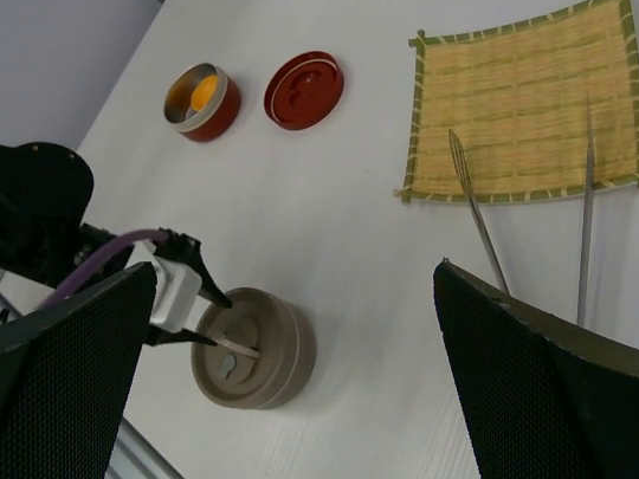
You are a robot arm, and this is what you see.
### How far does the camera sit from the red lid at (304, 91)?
0.635 m

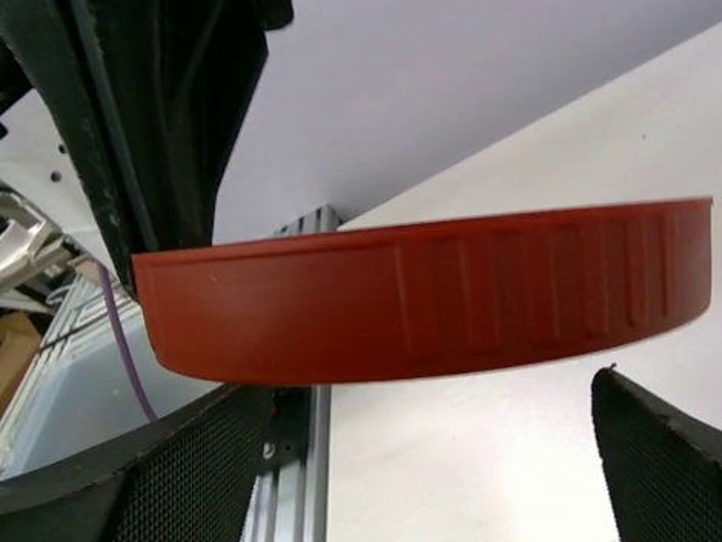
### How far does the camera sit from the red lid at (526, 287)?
0.078 m

